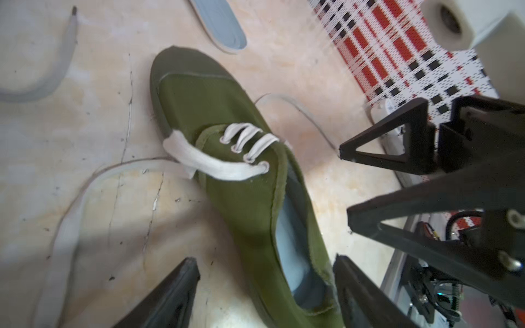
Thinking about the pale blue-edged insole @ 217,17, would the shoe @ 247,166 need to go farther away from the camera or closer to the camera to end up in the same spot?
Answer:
Farther
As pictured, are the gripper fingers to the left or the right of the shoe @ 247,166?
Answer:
Right
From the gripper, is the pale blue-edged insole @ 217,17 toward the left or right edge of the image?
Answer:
Left
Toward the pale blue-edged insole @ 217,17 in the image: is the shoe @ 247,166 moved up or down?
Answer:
Up
